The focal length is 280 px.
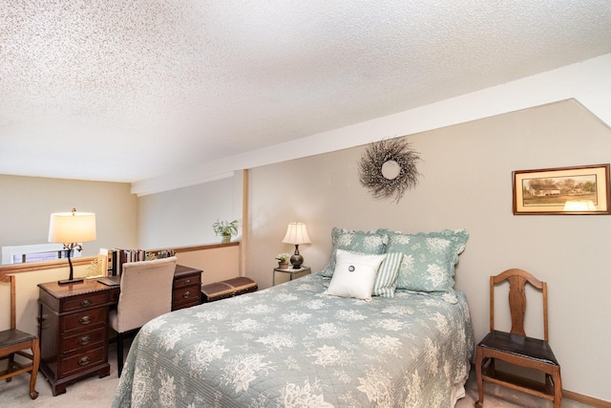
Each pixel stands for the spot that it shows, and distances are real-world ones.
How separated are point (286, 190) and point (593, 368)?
329 centimetres

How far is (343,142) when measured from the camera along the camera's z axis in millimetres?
3393

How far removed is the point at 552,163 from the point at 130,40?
302 cm

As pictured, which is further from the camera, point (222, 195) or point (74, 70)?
point (222, 195)

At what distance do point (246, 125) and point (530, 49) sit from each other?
8.57 feet

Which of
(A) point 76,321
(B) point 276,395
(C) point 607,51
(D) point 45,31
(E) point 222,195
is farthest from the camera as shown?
(E) point 222,195

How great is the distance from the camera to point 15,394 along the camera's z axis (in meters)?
2.15

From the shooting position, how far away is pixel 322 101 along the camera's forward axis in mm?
2672

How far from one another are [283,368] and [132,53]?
208cm

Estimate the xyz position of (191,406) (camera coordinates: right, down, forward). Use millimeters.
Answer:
(-543, 964, 1352)

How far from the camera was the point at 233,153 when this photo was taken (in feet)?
15.2

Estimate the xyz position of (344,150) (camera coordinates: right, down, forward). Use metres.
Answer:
(0.46, -0.64, 3.38)

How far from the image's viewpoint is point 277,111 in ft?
9.53

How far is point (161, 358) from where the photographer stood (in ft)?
5.06

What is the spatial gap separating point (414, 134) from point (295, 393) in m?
2.52

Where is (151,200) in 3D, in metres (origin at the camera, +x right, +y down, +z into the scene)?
(-3.86, -0.10, 7.11)

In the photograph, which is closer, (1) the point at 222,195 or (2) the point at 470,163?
(2) the point at 470,163

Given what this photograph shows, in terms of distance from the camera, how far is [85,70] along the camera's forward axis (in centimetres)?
204

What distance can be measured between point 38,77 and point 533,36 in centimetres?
340

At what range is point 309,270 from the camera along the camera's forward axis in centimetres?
362

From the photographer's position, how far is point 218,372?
1271 mm

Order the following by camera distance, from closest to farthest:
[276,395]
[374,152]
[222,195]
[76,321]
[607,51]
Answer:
[276,395], [607,51], [76,321], [374,152], [222,195]

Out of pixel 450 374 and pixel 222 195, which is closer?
pixel 450 374
